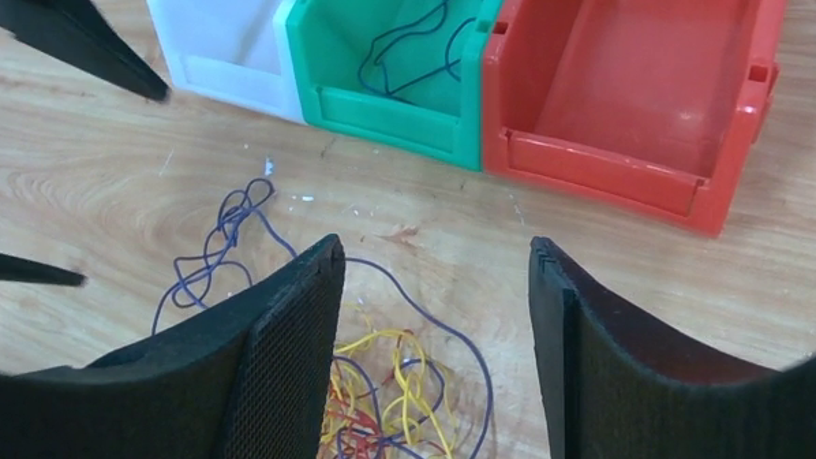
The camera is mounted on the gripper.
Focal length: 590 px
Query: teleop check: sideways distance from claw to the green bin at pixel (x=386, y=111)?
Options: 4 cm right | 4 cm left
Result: 4 cm left
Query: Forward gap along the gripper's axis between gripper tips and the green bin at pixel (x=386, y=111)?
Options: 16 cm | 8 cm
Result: 16 cm
